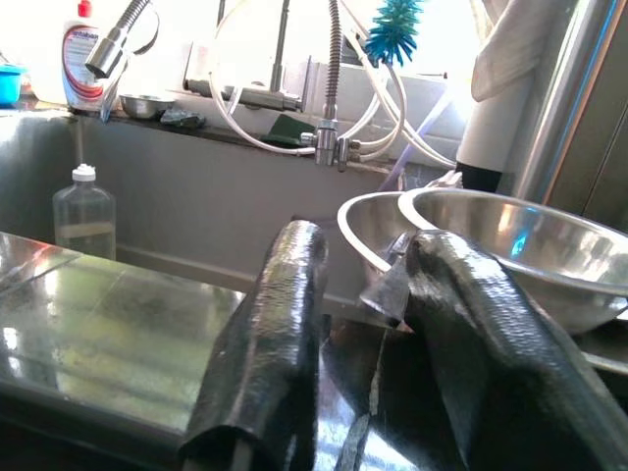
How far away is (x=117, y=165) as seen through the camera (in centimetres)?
62.7

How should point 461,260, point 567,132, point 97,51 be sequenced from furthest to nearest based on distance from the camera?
point 97,51, point 567,132, point 461,260

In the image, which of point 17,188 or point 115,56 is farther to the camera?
point 17,188

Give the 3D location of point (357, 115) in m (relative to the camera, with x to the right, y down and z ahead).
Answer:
(0.065, -0.167, 0.585)

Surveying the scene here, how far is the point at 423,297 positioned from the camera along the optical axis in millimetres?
84

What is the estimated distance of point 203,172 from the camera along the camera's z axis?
601 millimetres

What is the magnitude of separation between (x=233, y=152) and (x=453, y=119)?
12.37 inches

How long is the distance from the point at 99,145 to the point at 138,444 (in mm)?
619

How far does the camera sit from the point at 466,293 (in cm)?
6.6

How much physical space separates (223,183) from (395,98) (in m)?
0.278

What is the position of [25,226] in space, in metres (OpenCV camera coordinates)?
(-0.413, -0.003, 0.565)

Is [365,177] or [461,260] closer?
[461,260]

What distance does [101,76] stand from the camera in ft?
1.286

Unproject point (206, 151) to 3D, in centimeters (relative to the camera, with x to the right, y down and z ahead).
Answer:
(-15.9, -11.5, 59.1)

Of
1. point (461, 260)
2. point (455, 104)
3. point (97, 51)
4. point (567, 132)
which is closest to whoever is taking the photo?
point (461, 260)

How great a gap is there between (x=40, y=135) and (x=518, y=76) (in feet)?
2.035

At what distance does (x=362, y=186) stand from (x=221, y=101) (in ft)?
0.763

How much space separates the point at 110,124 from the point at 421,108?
1.529 feet

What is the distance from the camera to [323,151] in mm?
446

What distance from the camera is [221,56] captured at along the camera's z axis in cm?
57.7

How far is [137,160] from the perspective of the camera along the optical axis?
2.027 ft

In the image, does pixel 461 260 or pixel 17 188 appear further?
pixel 17 188

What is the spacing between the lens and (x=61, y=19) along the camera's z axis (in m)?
0.599
